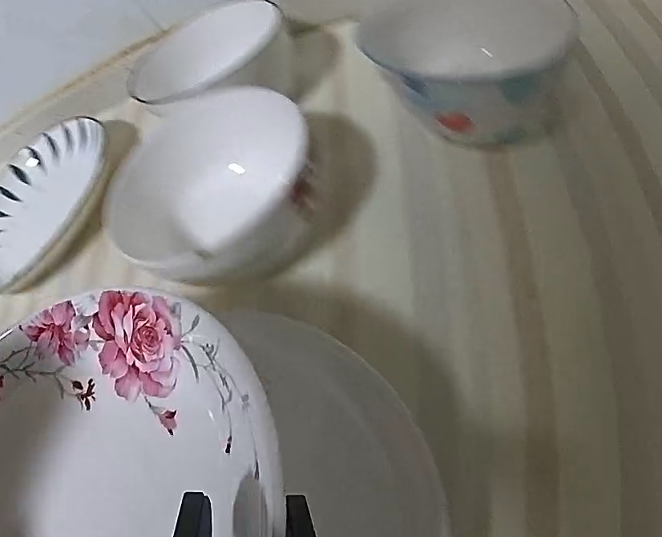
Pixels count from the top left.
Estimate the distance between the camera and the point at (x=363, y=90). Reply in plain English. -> 0.322 m.
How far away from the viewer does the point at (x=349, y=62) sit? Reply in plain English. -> The point at (x=349, y=62) sits about 0.342 m away.
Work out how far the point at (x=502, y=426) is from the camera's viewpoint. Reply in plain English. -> I'd say 0.194 m.
